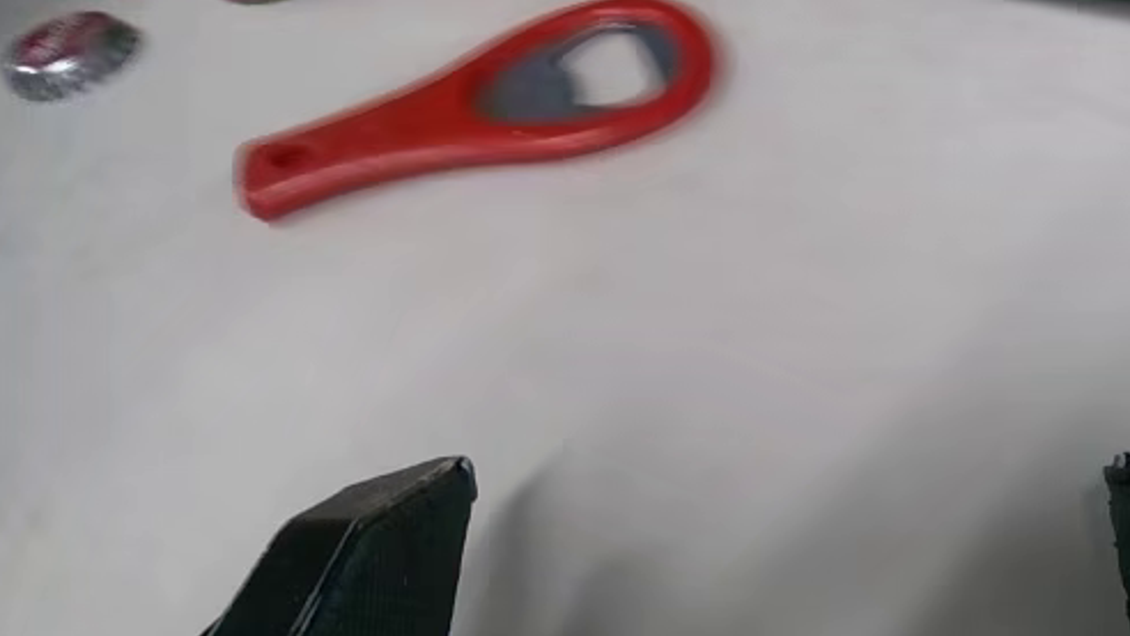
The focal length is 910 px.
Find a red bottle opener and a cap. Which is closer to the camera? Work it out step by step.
Red bottle opener: at (497, 109), depth ≈ 17.1 cm
Cap: at (79, 47), depth ≈ 20.9 cm
Depths: 17.1 < 20.9
Closer to the camera: red bottle opener
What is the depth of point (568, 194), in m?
0.15
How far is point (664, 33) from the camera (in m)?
0.18
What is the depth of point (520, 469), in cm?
12.2
